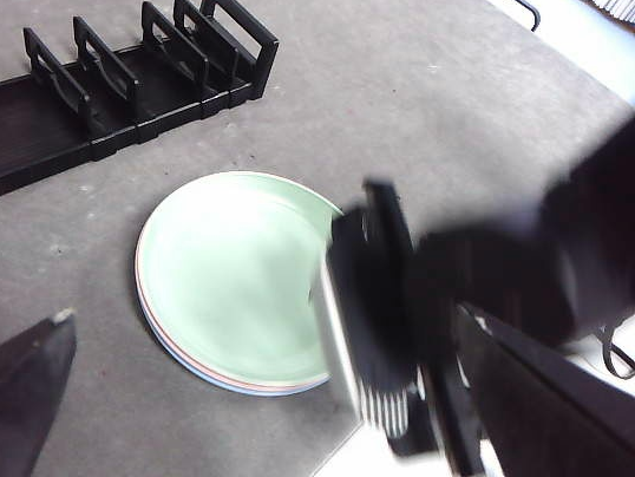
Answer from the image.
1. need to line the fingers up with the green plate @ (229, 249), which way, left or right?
left
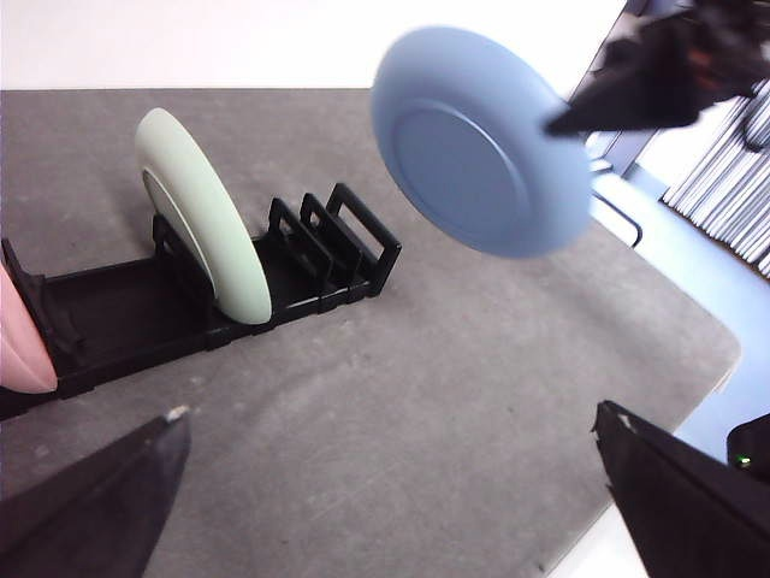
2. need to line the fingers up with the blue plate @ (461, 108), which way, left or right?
right
